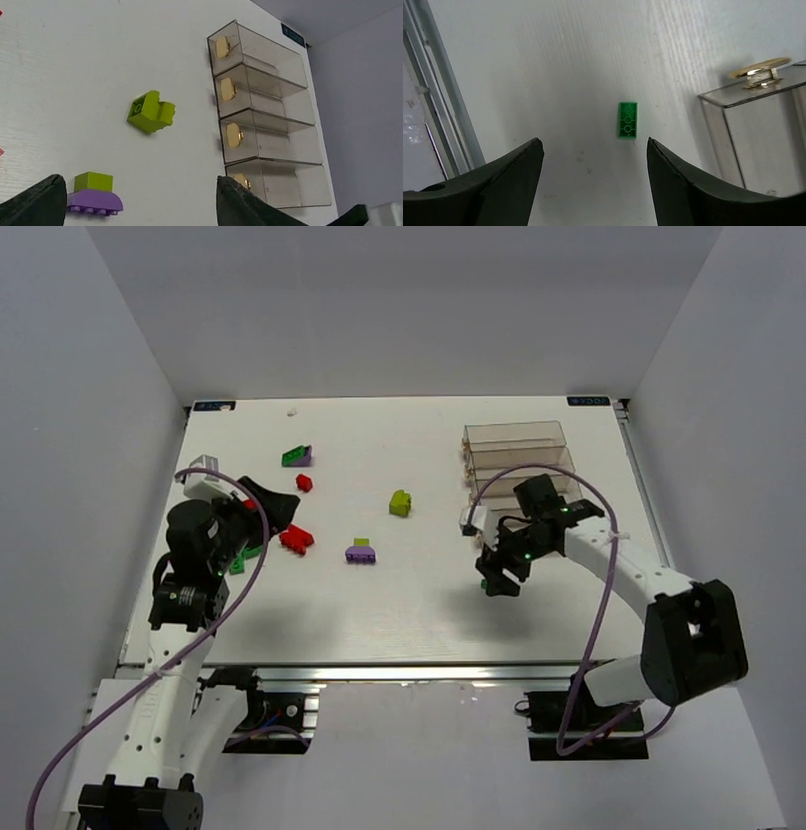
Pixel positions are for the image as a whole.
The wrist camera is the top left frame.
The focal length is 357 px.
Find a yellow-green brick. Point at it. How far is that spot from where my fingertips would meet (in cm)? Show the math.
Where the fingertips would meet: at (139, 183), depth ≈ 14.9 cm
Yellow-green brick: at (151, 112), depth ≈ 46.5 cm
Ahead = object depth - fingertip depth = 46.5 - 14.9 = 31.6 cm
Right of the fingertips ≈ 0.4 cm
Down from the fingertips ≈ -5.7 cm
Distance = sqrt(ahead^2 + right^2 + down^2) = sqrt(31.6^2 + 0.4^2 + (-5.7)^2) = 32.1 cm
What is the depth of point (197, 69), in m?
0.605
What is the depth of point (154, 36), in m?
0.555
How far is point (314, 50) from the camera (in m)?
0.974
